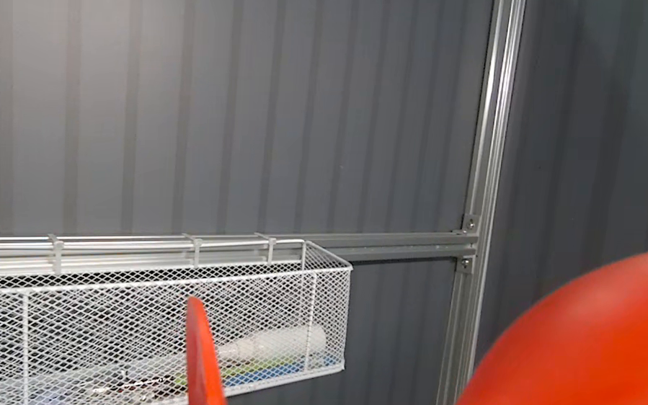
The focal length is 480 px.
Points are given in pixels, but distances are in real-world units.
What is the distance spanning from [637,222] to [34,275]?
0.730m

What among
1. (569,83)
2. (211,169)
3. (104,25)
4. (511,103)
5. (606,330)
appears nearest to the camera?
(606,330)

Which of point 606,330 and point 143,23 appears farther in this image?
point 143,23

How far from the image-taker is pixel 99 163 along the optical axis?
44.3 cm

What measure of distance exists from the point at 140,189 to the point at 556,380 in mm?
441

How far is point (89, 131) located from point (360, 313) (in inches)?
17.73

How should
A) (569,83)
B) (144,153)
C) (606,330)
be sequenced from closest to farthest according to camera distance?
(606,330) → (144,153) → (569,83)

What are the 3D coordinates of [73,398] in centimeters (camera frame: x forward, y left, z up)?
(33.5, 19.3, -14.1)

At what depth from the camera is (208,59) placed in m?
0.513

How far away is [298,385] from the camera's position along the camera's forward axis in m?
0.657

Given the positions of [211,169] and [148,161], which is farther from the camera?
[211,169]

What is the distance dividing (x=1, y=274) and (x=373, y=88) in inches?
19.72

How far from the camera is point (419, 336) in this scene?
82.6cm

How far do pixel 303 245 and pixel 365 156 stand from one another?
0.166 metres

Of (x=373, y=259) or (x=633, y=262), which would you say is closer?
(x=633, y=262)

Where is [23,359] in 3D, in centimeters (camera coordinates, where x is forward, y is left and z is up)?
(29.7, 20.8, -10.2)

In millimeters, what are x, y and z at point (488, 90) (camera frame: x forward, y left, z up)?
(852, -249, 161)

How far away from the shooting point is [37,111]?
15.82 inches

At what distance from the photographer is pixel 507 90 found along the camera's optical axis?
33.13 inches

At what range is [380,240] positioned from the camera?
711mm

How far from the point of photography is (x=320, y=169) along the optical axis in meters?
0.638

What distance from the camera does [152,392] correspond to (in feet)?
1.268

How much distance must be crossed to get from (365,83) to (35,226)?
44.4cm
